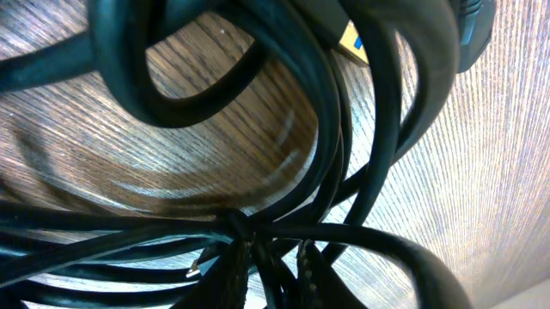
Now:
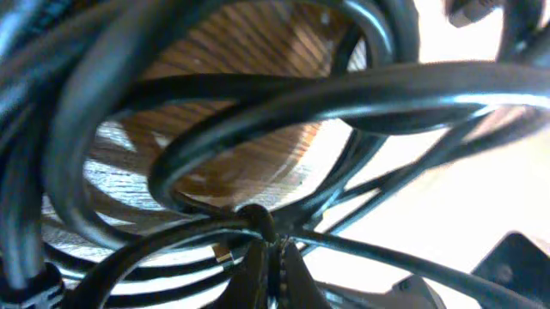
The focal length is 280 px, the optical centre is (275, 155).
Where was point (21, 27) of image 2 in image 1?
out of view
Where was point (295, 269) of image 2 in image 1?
on the gripper
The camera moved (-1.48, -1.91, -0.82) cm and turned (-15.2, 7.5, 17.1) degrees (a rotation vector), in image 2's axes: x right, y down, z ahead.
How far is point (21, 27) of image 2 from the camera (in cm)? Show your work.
Match in image 1: out of view, so can't triangulate
Depth by eye ≈ 4.2 cm
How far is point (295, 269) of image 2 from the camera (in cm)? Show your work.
Match in image 1: it moves with the camera, so can't triangulate
Depth by eye ≈ 7.1 cm
